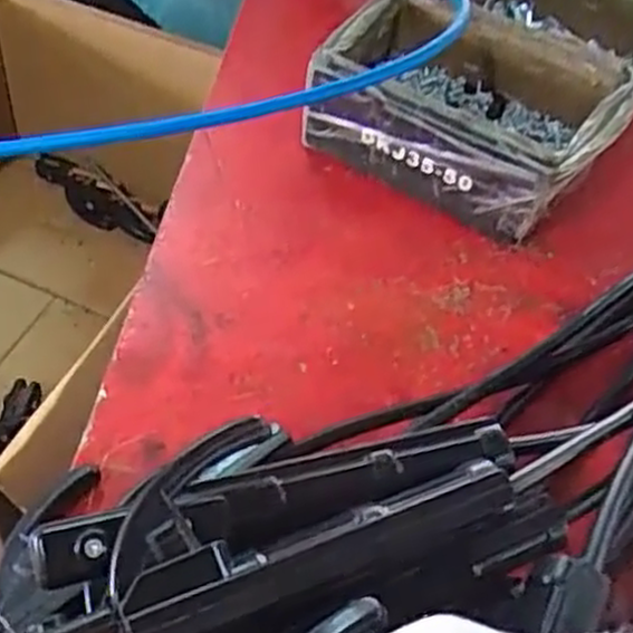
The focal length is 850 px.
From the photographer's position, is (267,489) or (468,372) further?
(468,372)

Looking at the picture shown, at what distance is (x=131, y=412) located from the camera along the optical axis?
452 millimetres

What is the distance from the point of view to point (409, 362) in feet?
1.622

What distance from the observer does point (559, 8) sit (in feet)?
2.254

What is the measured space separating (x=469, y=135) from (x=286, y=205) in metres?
0.125

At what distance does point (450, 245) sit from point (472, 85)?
0.486 feet

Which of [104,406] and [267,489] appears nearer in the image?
[267,489]

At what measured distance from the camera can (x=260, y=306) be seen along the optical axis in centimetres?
50.8

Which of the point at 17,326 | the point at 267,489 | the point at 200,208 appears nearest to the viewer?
the point at 267,489

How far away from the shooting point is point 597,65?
590 mm

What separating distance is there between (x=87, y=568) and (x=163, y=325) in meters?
0.203

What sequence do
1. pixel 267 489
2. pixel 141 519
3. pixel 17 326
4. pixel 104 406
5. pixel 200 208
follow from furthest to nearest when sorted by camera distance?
pixel 17 326, pixel 200 208, pixel 104 406, pixel 267 489, pixel 141 519

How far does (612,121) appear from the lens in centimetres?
55.7

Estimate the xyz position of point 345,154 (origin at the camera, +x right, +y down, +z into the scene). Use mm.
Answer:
(19, -110, 589)

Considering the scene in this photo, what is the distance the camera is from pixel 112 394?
455 millimetres

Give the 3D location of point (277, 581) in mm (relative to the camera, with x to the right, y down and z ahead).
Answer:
(-14, 92, 293)

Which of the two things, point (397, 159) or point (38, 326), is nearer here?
point (397, 159)

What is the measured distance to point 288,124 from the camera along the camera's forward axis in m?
0.617

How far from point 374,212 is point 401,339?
11.1 centimetres

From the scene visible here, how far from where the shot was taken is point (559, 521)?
1.271 feet

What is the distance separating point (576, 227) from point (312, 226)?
17.2cm

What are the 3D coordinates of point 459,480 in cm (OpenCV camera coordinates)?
(5.5, 6.4, 33.7)

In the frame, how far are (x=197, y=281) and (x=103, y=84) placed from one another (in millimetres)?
432
